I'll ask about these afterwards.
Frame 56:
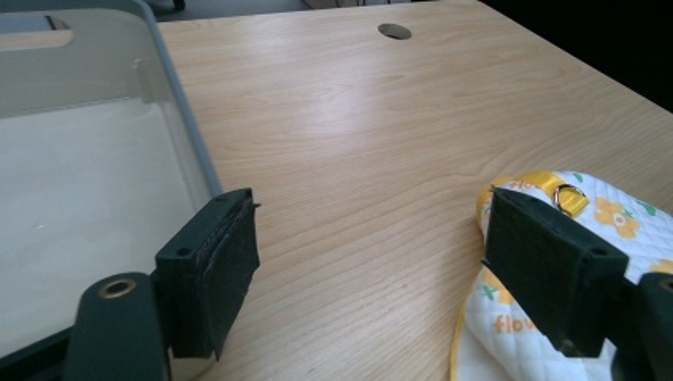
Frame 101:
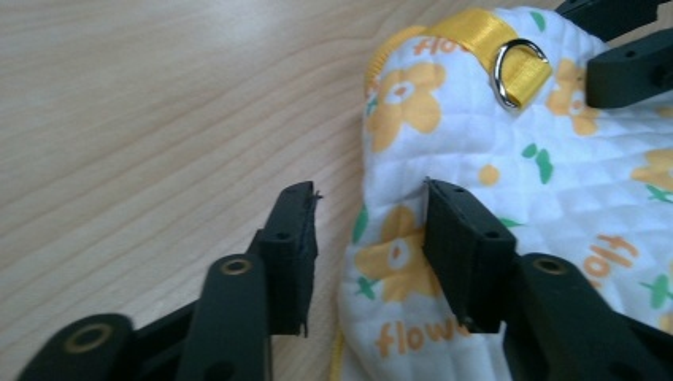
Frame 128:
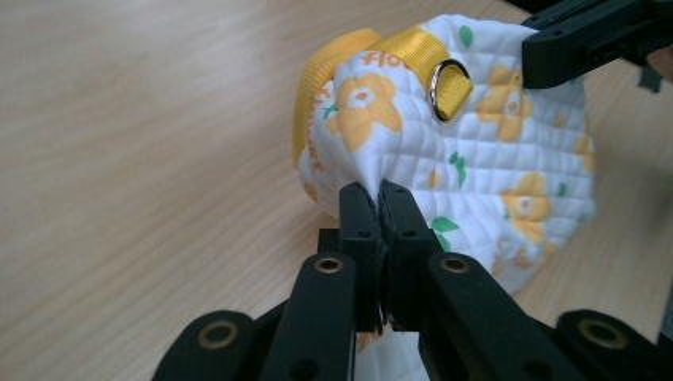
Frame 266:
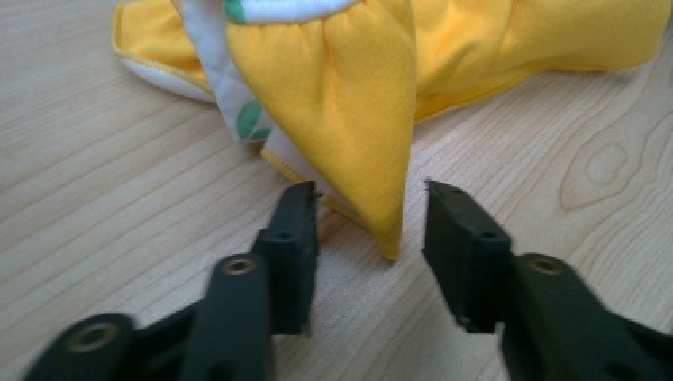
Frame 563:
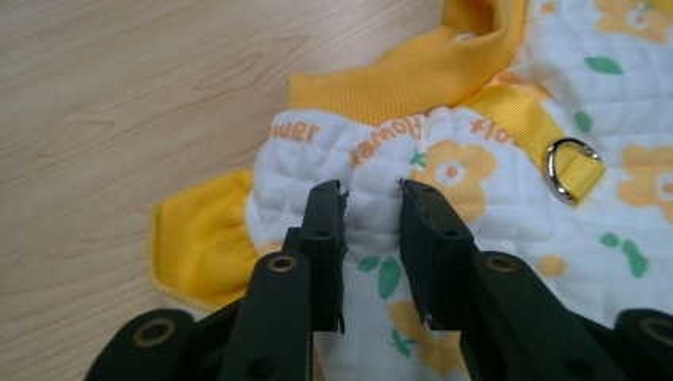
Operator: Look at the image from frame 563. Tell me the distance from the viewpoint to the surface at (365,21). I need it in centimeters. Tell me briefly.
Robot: Depth: 18 cm.
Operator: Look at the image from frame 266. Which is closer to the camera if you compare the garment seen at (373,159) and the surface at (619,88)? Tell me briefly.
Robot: Going with the garment seen at (373,159).
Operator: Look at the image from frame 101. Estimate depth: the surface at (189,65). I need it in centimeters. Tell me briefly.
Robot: The camera is 16 cm from the surface at (189,65).
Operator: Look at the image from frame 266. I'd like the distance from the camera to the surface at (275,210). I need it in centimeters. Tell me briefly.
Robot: It's about 8 cm away.
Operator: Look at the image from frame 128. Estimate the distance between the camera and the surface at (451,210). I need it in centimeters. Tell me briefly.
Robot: Somewhere near 13 cm.
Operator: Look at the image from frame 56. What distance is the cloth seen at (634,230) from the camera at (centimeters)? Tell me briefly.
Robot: Looks like 21 cm.
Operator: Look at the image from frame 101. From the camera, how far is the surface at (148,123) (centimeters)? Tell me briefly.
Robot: I'd say 14 cm.
